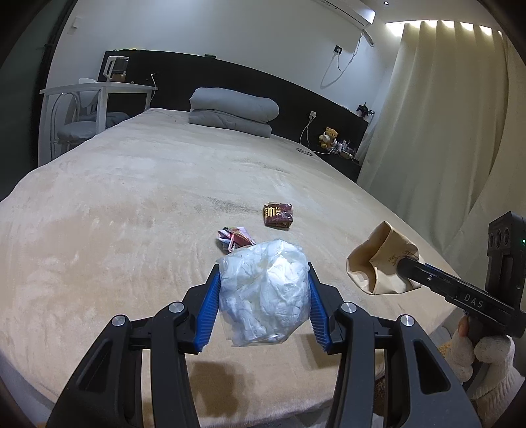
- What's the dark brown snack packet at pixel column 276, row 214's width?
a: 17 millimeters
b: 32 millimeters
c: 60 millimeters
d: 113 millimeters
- c: 60 millimeters
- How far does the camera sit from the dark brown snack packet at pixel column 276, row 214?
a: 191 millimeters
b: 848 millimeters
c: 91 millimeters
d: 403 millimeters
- d: 403 millimeters
